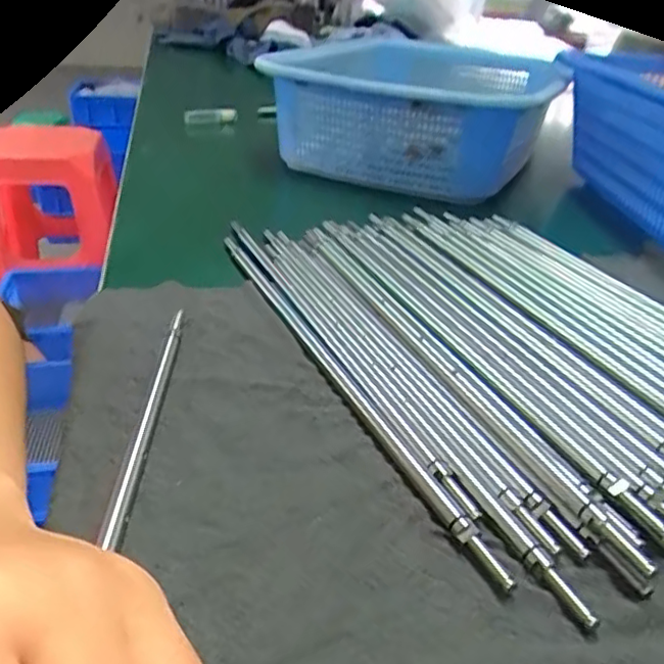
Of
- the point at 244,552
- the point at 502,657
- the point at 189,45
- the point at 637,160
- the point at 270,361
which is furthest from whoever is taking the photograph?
the point at 189,45

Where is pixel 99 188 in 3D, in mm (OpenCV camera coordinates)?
(-486, -300, 1315)

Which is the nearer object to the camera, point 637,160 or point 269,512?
point 269,512

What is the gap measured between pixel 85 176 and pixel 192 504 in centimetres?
125.0

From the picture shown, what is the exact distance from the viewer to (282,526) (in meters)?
0.208

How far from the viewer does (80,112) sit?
1.740 m

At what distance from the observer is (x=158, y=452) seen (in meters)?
0.235

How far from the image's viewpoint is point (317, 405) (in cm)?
26.5

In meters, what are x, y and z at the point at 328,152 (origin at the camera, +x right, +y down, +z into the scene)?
(-0.003, -0.140, 0.491)

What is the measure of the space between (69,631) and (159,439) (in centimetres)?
12.6

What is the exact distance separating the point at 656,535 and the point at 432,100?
31.2 cm

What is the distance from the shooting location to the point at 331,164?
492mm

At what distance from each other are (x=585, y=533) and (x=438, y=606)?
59 mm

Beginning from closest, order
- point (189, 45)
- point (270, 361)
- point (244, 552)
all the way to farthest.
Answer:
1. point (244, 552)
2. point (270, 361)
3. point (189, 45)

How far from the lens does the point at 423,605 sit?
0.187 metres

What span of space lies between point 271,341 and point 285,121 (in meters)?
0.267

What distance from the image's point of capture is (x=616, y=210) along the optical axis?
49.1cm

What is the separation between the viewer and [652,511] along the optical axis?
0.214 metres

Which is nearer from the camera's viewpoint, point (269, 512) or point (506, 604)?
point (506, 604)

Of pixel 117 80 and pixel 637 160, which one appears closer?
pixel 637 160

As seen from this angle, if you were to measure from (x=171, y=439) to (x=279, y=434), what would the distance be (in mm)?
42

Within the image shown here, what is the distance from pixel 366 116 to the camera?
1.533ft

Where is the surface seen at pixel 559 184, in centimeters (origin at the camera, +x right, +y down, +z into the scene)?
(20.2, -13.1, 55.7)
